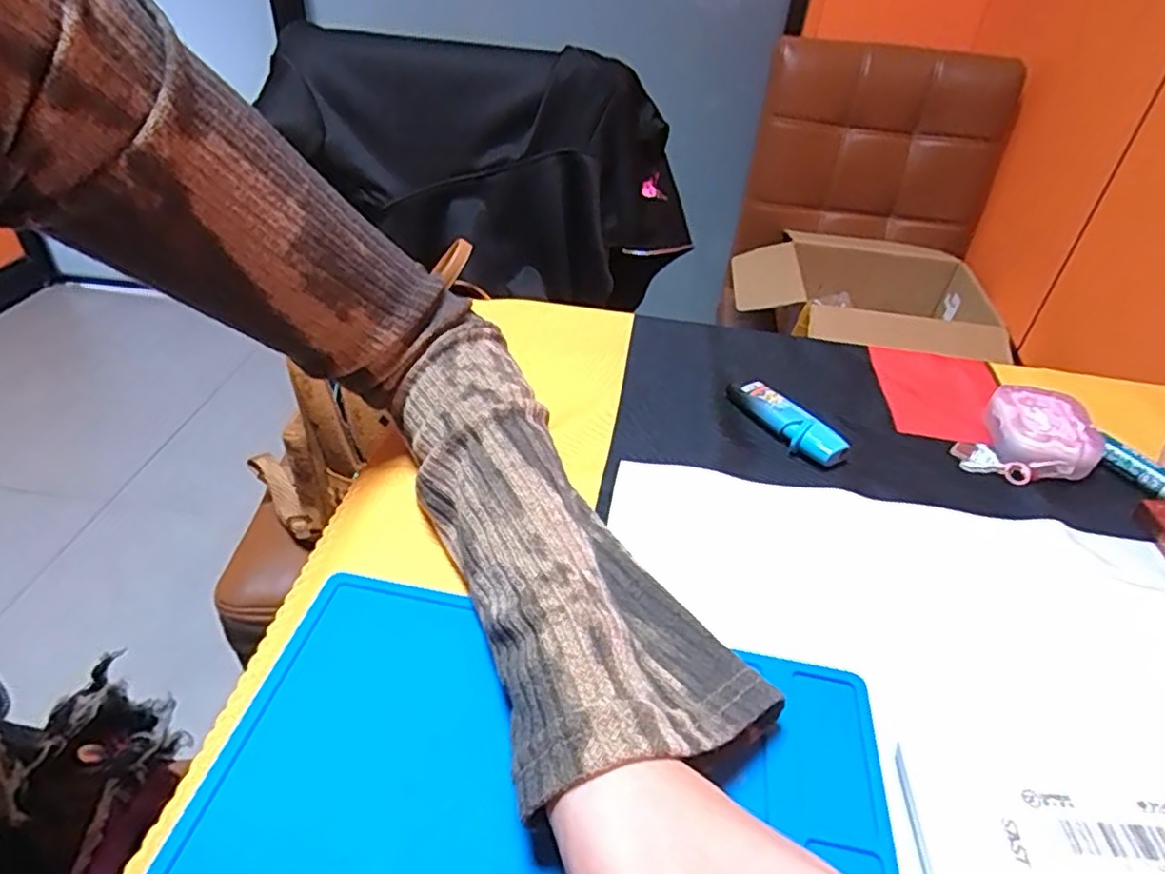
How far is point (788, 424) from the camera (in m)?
0.399
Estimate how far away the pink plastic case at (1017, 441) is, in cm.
40.2
